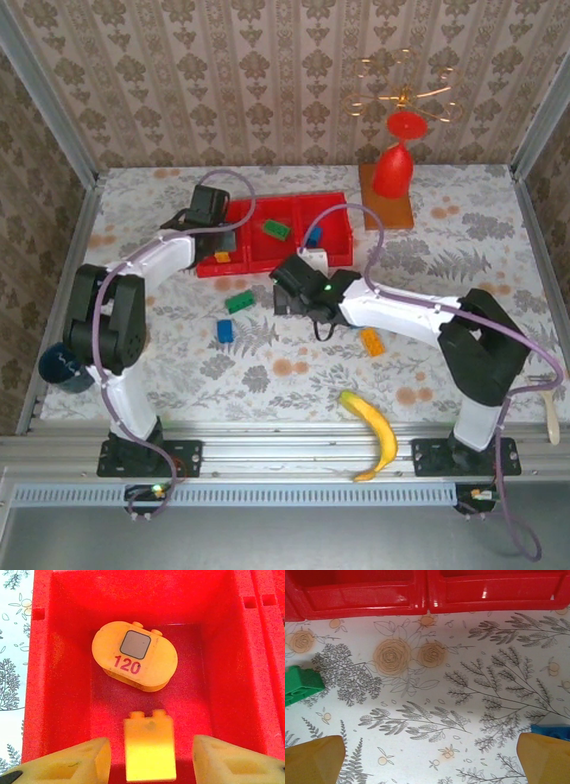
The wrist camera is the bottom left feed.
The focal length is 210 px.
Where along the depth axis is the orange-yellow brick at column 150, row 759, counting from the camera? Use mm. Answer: 125
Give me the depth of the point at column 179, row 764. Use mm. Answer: 165
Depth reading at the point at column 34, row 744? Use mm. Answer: 97
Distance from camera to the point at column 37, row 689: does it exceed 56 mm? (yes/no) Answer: Yes
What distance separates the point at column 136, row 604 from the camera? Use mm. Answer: 146
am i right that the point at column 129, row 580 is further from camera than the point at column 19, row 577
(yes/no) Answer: No
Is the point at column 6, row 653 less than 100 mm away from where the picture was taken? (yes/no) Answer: No
